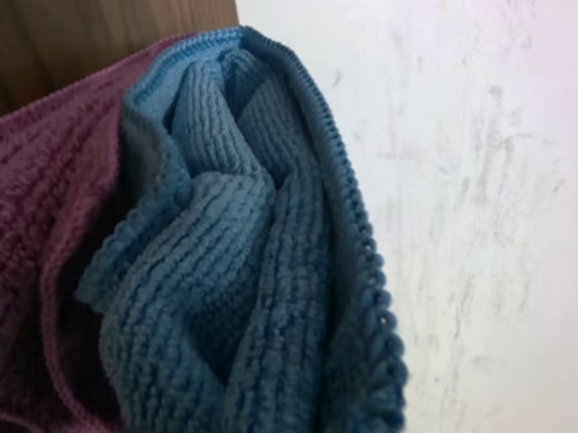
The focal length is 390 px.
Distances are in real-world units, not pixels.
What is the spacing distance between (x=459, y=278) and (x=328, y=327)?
0.28 meters

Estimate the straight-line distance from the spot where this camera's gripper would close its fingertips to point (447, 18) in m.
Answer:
0.23

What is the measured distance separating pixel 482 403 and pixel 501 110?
293 mm

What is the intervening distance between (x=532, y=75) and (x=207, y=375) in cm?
25.4

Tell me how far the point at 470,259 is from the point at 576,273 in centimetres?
6.9

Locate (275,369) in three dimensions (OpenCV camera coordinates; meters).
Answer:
(-0.003, 0.027, 0.068)

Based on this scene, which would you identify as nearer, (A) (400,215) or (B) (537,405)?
(A) (400,215)

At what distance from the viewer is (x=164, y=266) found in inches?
3.04

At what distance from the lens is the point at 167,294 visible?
0.07m

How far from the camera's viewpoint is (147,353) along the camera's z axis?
6.8 cm

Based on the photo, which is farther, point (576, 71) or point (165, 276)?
point (576, 71)

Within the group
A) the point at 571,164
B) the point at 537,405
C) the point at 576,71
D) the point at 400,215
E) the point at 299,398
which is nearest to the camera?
the point at 299,398

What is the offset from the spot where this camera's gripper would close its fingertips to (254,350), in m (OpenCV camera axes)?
(0.001, -0.009, -0.024)

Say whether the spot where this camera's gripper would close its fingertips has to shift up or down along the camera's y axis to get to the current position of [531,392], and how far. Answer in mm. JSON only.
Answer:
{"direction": "down", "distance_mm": 127}

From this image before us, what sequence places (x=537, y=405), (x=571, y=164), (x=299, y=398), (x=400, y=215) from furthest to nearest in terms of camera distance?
(x=537, y=405), (x=400, y=215), (x=571, y=164), (x=299, y=398)

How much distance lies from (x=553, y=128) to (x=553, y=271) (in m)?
0.11

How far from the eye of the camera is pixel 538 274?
0.990 feet

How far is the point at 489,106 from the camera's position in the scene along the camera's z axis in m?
0.25

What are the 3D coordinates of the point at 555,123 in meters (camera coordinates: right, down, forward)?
(0.161, -0.057, 0.246)

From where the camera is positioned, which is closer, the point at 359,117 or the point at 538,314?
the point at 359,117

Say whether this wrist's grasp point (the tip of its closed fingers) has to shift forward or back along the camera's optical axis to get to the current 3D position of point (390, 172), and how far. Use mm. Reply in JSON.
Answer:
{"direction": "forward", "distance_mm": 198}

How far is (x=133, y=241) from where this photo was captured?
84 millimetres

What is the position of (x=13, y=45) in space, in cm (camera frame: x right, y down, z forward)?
(-8.2, -5.1, 11.1)

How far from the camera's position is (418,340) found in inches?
14.72

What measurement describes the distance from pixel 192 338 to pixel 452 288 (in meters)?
0.30

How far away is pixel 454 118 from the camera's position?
261 millimetres

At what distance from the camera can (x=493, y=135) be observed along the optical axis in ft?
0.85
